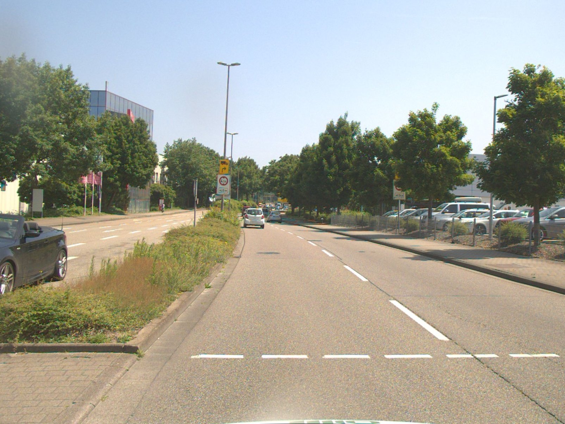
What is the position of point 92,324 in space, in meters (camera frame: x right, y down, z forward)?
(-2.08, 1.17, 6.34)

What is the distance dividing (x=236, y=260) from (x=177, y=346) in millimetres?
10750

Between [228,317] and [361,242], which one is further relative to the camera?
[361,242]

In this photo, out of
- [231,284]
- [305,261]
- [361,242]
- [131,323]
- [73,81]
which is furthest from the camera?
[73,81]

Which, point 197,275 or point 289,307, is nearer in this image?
point 289,307

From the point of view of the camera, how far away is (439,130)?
3167 cm

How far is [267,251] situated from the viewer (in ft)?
67.2

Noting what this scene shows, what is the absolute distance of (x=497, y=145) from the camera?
865 inches

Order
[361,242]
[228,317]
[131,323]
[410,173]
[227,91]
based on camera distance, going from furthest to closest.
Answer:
[227,91] > [410,173] > [361,242] > [228,317] > [131,323]

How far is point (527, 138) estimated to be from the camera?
67.2ft

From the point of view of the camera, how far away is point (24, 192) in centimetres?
6183

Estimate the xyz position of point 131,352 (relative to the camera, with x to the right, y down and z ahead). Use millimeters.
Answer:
(-1543, 1363, 5902)

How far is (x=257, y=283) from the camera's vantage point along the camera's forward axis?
11933 millimetres

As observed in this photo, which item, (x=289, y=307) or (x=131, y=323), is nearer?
(x=131, y=323)

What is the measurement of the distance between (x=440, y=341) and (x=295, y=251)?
1449cm

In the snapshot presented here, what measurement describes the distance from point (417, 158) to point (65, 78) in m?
34.2

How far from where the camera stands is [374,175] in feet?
140

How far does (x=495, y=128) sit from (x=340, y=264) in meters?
8.14

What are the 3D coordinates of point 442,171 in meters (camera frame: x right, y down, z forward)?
(8.88, -2.15, 31.31)

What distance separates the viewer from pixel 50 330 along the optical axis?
6205 mm

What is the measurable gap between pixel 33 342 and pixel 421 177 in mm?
28528

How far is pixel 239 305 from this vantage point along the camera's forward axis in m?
9.16

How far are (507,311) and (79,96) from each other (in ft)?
165
